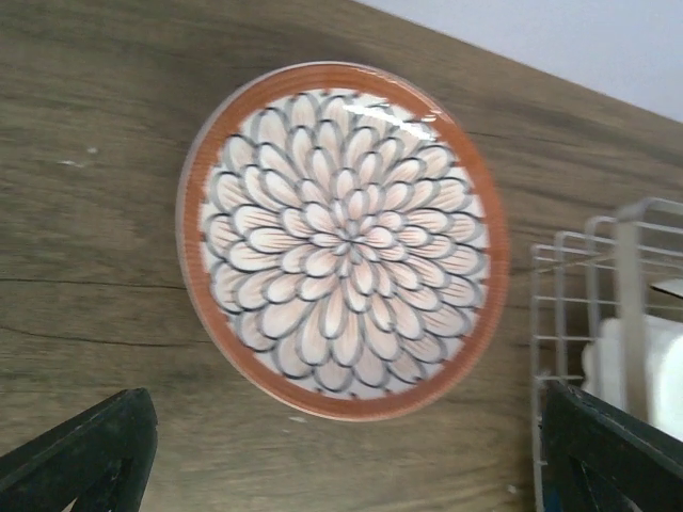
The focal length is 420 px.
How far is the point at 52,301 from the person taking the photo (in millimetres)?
213

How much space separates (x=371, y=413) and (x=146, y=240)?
0.518 ft

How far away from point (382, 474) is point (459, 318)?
0.376 feet

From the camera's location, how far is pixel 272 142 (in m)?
0.245

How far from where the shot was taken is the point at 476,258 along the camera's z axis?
11.22 inches

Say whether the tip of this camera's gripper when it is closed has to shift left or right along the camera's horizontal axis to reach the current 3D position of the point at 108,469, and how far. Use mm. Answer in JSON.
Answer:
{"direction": "left", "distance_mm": 46}

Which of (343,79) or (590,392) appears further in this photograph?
(590,392)

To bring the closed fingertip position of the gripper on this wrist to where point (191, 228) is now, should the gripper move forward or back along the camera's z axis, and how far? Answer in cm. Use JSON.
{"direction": "forward", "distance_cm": 10.8}

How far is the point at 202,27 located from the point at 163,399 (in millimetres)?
229

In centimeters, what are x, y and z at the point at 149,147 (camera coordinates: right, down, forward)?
(-11.4, -6.5, 24.2)

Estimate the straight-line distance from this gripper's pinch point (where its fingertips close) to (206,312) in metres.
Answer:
0.124

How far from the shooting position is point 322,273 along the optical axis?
25.4 cm

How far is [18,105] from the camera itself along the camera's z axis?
0.219 m

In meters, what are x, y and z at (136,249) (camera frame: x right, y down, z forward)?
(-0.117, -0.006, 0.232)

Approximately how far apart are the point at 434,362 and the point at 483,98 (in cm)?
23.6

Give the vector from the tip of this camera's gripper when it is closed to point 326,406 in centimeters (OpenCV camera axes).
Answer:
(-1.1, 4.2, 12.2)

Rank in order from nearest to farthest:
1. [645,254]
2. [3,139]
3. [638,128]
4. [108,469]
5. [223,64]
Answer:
[108,469] < [3,139] < [223,64] < [645,254] < [638,128]

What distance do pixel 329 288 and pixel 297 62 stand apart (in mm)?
161

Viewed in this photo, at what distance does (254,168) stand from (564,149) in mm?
307

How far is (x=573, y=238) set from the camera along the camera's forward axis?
38.1 cm

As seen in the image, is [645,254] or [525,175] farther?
[645,254]

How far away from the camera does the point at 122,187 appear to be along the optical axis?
0.234 metres

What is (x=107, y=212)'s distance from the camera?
22.9 cm

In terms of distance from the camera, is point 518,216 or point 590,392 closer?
point 590,392

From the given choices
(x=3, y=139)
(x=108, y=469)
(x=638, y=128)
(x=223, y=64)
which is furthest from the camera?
(x=638, y=128)

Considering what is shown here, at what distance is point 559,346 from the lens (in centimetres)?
35.6

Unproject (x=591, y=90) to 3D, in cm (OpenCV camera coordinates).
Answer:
(25.4, -17.5, 42.6)
